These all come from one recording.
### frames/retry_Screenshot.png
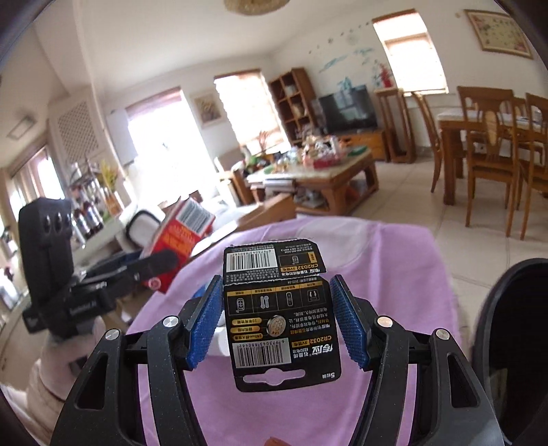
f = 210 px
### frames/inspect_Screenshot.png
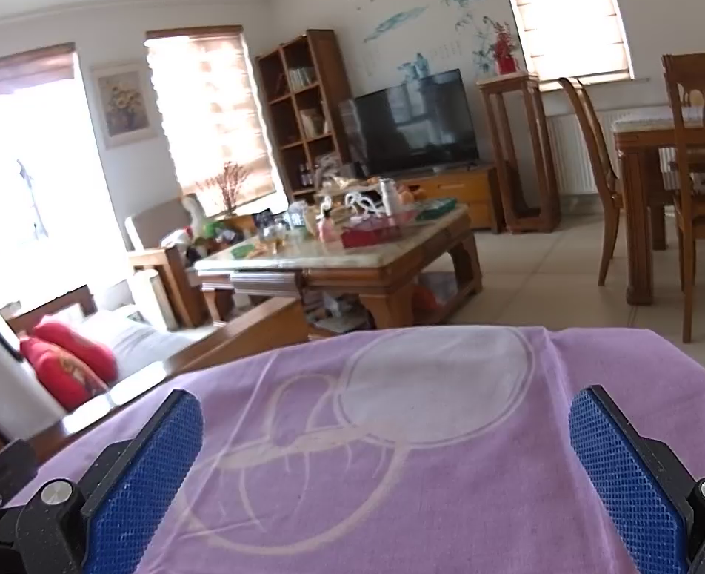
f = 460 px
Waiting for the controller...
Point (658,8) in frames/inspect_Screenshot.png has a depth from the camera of 226cm.
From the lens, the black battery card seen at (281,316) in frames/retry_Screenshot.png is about 10cm away.
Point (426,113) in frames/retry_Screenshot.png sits 138cm from the camera.
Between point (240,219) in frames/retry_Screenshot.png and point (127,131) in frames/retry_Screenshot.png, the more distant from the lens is point (127,131) in frames/retry_Screenshot.png.
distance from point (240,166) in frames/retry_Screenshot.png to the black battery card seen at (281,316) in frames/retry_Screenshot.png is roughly 338cm
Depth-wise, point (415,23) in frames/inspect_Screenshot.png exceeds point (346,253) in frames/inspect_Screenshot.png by 152cm.
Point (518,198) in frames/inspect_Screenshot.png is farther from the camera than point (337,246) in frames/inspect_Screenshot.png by 111cm.
